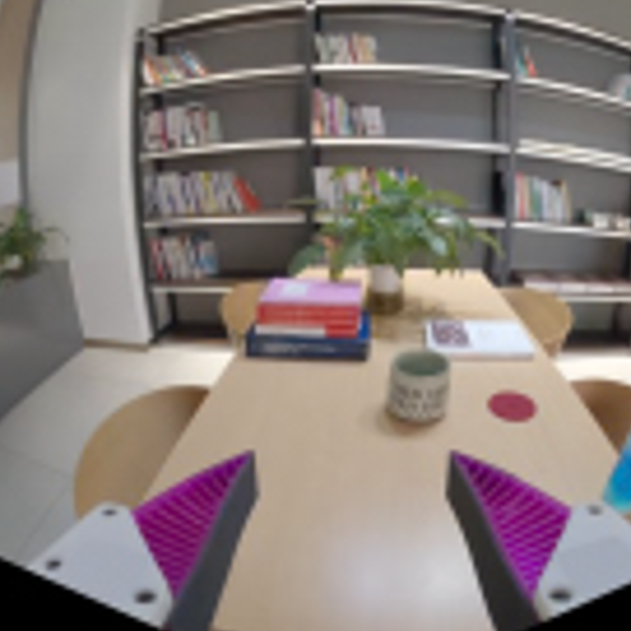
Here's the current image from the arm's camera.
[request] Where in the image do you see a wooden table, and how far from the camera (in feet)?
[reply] 313,480, 1.7 ft
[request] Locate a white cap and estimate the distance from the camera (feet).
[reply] No white cap visible
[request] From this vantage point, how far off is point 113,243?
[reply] Approximately 7.5 ft
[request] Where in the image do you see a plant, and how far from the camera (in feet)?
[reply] 396,225, 2.9 ft
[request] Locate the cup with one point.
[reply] 419,387
